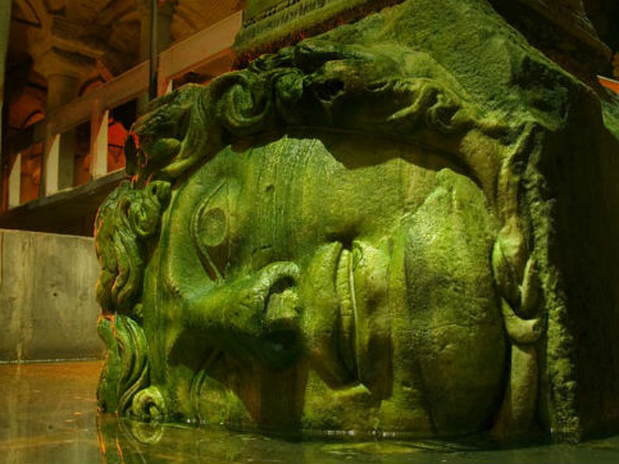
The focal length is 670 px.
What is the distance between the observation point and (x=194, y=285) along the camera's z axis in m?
2.05

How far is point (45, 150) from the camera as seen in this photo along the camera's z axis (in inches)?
375

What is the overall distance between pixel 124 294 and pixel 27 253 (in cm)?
292

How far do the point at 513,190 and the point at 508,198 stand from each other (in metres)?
0.02

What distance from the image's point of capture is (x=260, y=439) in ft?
5.61

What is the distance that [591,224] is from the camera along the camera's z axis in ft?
6.09

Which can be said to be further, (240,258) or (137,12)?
(137,12)

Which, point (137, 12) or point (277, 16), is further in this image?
point (137, 12)

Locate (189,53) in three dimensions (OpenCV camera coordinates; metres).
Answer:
(-1.26, -1.87, 6.96)

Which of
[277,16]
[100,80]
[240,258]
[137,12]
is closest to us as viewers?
[240,258]

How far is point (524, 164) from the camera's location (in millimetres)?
1693

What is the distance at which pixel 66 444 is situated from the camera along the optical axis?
5.62 ft

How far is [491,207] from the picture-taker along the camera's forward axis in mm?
1717

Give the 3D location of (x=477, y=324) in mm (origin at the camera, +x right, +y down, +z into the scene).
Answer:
(405, 225, 1629)

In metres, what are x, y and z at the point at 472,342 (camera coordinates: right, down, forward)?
(0.39, 0.27, 1.62)

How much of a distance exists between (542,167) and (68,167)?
29.2 ft

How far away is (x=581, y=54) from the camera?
8.48 feet

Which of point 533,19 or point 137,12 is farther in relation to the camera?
point 137,12

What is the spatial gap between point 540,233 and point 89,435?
4.31 ft

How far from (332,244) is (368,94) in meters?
0.41

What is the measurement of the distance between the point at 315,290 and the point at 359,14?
1019mm

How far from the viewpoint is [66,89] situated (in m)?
10.2

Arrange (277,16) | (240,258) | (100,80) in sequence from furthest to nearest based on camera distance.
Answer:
(100,80) → (277,16) → (240,258)
